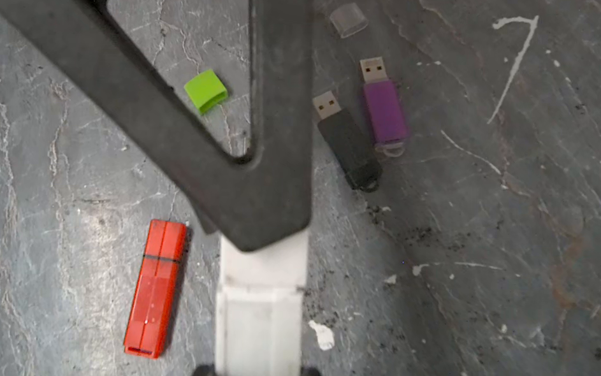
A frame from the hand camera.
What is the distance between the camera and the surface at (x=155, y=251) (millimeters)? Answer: 197 millimeters.
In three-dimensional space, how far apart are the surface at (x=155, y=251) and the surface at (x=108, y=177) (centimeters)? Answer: 4.8 centimeters.
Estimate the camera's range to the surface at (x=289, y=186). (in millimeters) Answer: 81 millimeters.
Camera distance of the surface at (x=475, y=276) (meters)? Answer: 0.208 meters.
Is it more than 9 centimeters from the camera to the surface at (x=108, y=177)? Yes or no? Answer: Yes.
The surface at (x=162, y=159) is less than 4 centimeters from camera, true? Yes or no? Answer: No.
